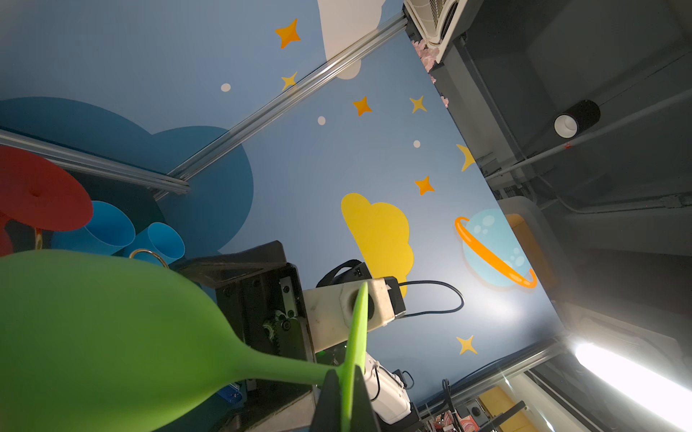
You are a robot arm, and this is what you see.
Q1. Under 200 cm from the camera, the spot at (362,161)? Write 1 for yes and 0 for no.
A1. 1

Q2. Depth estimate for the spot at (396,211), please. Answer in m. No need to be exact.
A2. 0.77 m

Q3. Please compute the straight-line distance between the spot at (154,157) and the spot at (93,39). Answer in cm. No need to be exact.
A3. 35 cm

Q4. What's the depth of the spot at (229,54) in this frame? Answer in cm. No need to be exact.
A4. 53 cm

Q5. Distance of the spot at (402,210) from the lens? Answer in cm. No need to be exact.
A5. 77 cm

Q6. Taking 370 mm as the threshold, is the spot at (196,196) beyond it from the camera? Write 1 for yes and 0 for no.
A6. 1

